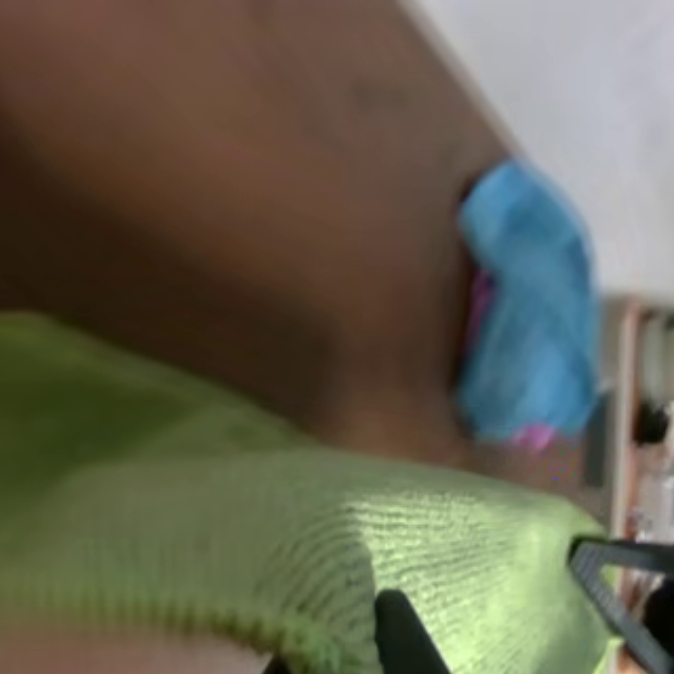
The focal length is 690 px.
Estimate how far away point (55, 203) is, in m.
0.263
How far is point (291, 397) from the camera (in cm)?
39.5
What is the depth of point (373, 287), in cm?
47.2
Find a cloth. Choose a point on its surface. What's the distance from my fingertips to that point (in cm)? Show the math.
Where the fingertips would meet: pixel (343, 622), depth ≈ 9.5 cm
Cloth: pixel (529, 369), depth ≈ 63.5 cm
Forward = object depth - fingertip depth = 63.5 - 9.5 = 54.0 cm
Right of the fingertips ≈ 16.7 cm
Down from the fingertips ≈ -4.4 cm
Total distance = √(forward² + right² + down²) = √(54.0² + 16.7² + (-4.4)²) = 56.7 cm
